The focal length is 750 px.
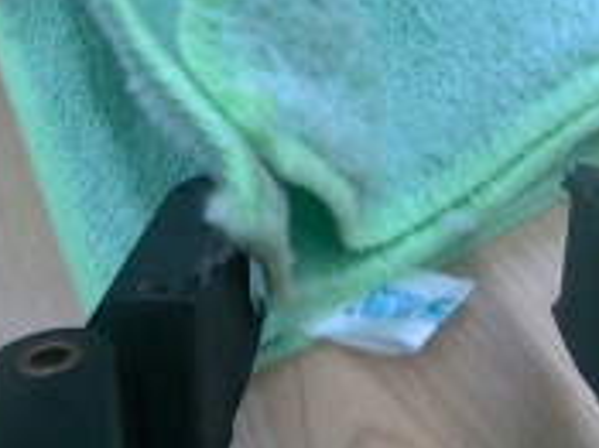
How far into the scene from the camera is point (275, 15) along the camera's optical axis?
0.336 ft

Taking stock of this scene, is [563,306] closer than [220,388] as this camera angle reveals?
No

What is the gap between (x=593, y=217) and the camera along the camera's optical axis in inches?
3.49

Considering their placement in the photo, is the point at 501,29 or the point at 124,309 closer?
the point at 124,309

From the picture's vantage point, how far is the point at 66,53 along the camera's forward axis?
17.6 centimetres

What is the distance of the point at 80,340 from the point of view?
7.0 cm

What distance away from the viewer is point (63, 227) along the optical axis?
0.539 ft

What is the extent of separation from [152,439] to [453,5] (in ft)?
0.350

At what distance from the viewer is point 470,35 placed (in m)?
0.142

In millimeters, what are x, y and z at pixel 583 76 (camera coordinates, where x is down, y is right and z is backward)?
(-27, 51, -130)

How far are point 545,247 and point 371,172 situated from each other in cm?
4.2

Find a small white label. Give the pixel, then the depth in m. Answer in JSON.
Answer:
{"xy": [395, 316], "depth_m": 0.140}

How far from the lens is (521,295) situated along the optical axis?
139 millimetres

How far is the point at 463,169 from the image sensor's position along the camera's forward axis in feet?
0.440

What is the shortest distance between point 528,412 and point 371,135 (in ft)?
0.185

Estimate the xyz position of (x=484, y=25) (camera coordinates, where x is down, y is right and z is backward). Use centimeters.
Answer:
(-3.9, 3.6, -14.1)

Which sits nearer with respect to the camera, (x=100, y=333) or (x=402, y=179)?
(x=100, y=333)

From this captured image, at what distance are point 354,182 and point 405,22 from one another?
5.0 cm
